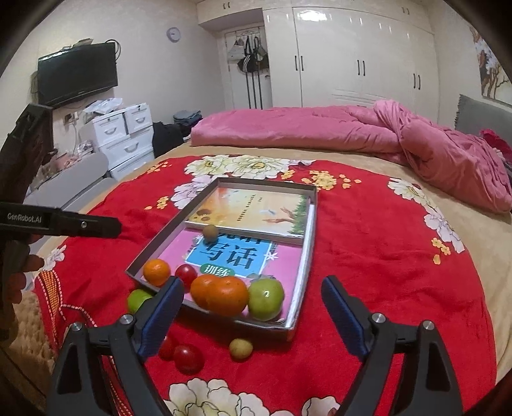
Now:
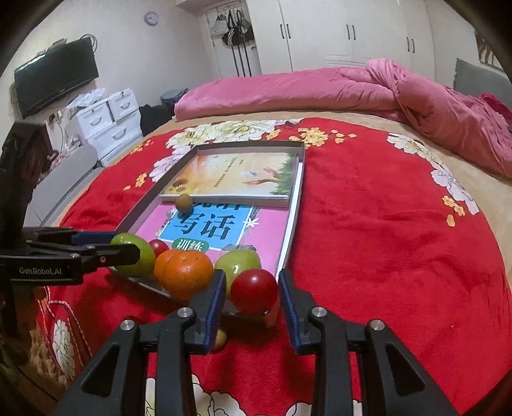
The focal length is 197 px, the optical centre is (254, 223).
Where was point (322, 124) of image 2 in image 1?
[331, 167]
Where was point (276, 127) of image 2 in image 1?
[290, 167]
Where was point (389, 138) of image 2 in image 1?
[390, 184]
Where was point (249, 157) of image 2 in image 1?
[267, 196]
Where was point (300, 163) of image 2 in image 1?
[311, 205]
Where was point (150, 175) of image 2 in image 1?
[172, 199]
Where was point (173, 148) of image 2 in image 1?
[192, 175]
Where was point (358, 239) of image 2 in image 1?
[357, 275]
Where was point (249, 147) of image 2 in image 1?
[267, 185]
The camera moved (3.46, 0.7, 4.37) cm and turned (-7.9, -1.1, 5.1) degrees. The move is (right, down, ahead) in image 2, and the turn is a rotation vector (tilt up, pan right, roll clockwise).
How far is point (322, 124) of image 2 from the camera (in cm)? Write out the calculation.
Same point in image 1: (331, 167)
Lens distortion: too large to triangulate
Depth ~ 40.1 cm
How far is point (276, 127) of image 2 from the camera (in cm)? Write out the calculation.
Same point in image 1: (290, 167)
Lens distortion: too large to triangulate
Depth ~ 42.8 cm
